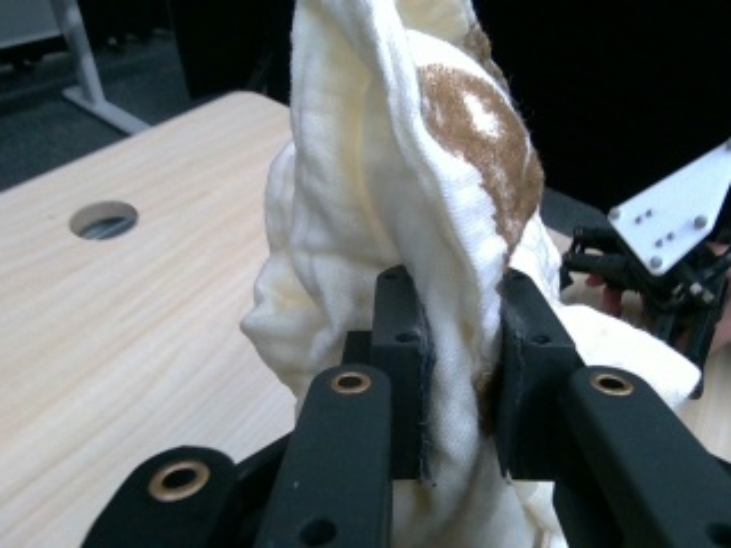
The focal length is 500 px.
The cloth located at 380,206 is at a depth of 98 millimetres.
The surface at 403,103 has a depth from the camera of 84 millimetres.
The camera is separated from the surface at 252,368 by 335 millimetres.
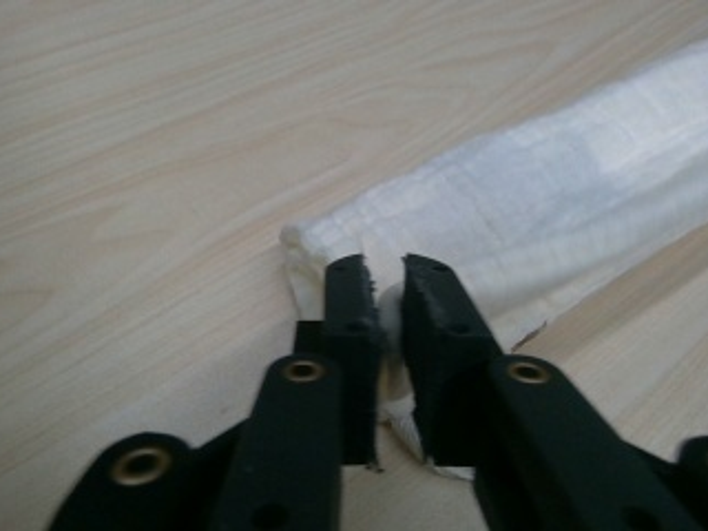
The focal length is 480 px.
The cloth located at 591,180 is at a depth of 171 millimetres.
The surface at 215,432 has a depth from the camera of 130 millimetres.
The camera is separated from the surface at 372,109 by 204 millimetres.
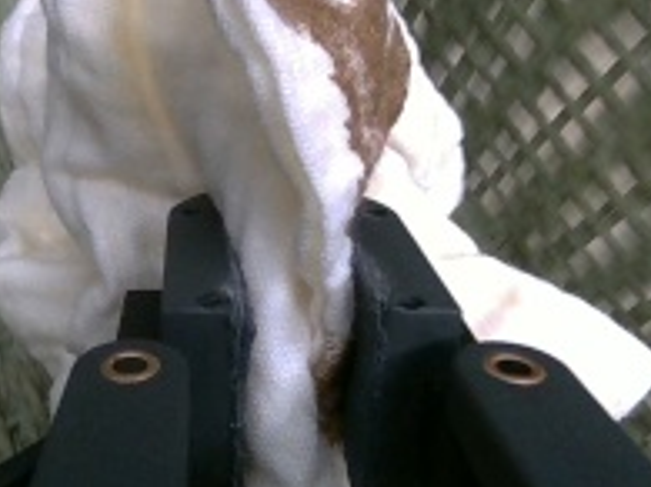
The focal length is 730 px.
The surface at 141,201 is at a depth of 107 millimetres.
The surface at 298,351 has a depth from the camera of 88 millimetres.
The camera is separated from the cloth located at 242,121 by 90 millimetres.
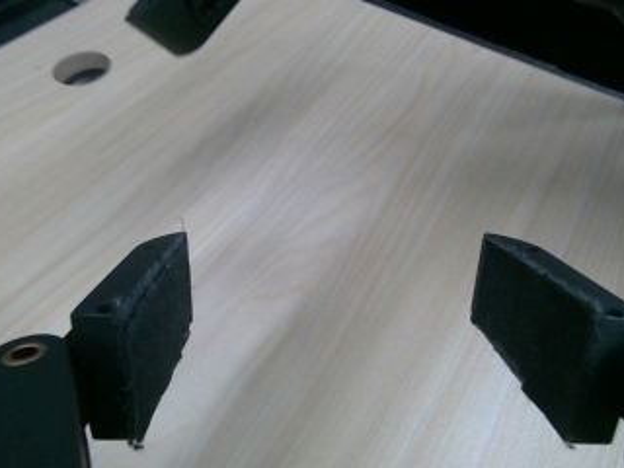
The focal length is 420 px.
The surface at 322,406 is at a depth of 226 millimetres.
The surface at 611,227 has a depth from the camera of 301 millimetres.
The camera is separated from the surface at 455,41 by 416 millimetres.
